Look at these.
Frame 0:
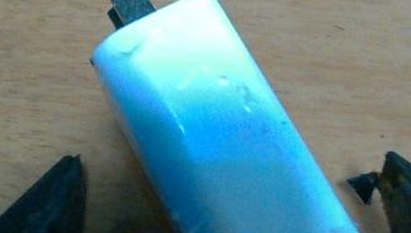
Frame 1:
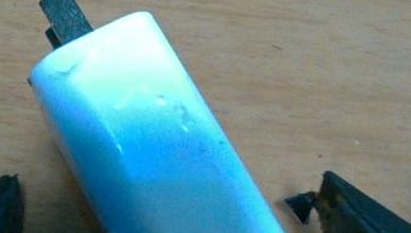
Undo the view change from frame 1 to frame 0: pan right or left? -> right
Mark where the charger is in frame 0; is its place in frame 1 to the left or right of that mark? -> left
